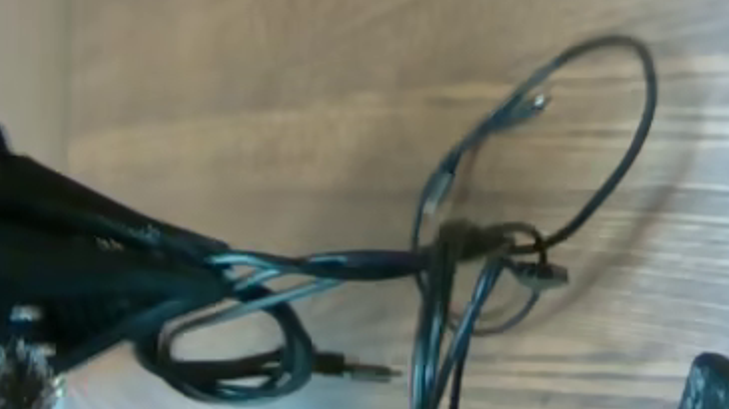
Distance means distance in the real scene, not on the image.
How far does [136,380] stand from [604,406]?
1.944 ft

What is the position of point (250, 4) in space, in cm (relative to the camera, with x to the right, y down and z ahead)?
(-11.1, -19.6, 62.2)

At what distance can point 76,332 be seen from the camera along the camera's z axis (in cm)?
22.8

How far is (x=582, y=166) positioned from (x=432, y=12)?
0.529 feet

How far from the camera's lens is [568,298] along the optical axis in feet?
1.283

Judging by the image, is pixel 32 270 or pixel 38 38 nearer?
pixel 32 270

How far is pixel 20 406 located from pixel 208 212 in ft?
1.962

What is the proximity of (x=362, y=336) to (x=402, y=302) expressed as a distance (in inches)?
2.07

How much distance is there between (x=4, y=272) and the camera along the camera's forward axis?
195mm

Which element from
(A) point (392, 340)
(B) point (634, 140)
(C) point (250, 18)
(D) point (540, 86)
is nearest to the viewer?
(B) point (634, 140)

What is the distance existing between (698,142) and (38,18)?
0.917m

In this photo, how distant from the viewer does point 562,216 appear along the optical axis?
0.392m

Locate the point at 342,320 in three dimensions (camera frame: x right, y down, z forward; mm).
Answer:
(-18, 92, 535)

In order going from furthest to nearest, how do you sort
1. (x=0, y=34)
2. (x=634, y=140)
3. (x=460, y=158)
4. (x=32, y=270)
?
(x=0, y=34) > (x=460, y=158) > (x=634, y=140) > (x=32, y=270)

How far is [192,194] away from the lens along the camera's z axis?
70.1 cm

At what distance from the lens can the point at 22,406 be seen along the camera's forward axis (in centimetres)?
9.1

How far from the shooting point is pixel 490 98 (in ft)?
1.399

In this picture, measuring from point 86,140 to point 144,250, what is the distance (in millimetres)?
761

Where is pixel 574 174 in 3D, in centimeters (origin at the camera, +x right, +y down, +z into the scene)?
(12.5, -1.8, 38.6)

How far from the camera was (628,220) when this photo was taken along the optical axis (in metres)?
0.363

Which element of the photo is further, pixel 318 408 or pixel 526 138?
pixel 318 408

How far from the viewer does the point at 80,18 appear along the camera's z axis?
932 mm

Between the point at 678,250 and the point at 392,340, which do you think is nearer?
the point at 678,250
